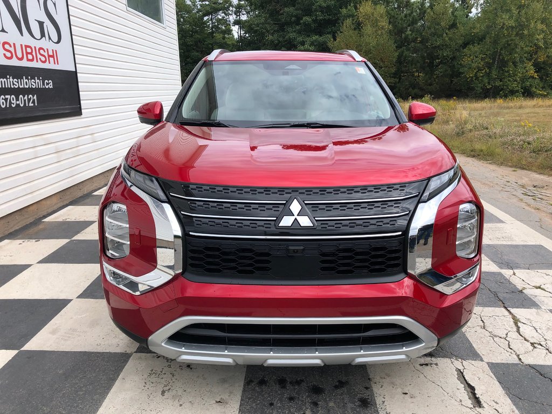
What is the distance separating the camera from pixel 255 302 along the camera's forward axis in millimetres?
1615

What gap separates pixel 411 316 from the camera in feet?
5.46

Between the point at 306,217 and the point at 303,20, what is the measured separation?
4279 cm

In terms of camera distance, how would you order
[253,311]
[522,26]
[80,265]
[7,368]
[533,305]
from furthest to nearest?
[522,26]
[80,265]
[533,305]
[7,368]
[253,311]

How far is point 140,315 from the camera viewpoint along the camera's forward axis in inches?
68.2

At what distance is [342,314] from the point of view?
1.63m

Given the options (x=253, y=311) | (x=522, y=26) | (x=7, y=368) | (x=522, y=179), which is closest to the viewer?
(x=253, y=311)

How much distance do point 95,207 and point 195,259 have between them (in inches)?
154

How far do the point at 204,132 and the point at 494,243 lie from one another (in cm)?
306

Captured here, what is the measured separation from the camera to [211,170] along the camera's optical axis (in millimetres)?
1737

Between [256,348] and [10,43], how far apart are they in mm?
4260

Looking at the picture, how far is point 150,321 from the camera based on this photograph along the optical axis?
5.63ft

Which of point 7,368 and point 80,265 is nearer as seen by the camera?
point 7,368

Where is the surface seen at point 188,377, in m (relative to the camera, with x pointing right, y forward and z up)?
(-0.44, 2.09, -0.85)

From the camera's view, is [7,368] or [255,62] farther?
[255,62]

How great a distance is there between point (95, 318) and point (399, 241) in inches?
77.8

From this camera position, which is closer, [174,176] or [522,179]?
[174,176]

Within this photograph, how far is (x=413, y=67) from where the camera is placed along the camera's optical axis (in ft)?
129

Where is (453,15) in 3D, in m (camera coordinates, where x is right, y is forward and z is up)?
(16.19, 38.00, 17.42)

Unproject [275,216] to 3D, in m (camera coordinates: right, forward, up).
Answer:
(0.00, 1.64, -0.04)

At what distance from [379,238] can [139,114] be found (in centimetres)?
214

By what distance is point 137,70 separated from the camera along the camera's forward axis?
8102 mm

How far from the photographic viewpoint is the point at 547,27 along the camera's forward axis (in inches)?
1388
